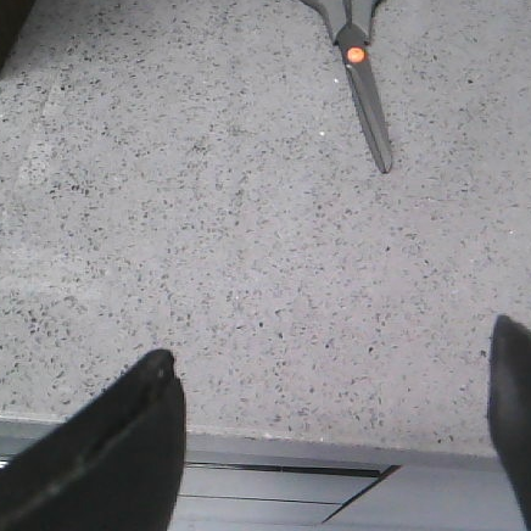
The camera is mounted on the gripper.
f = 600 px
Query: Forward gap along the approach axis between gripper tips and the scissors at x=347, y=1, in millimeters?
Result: 307 millimeters
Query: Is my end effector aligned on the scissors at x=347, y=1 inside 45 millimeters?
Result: No
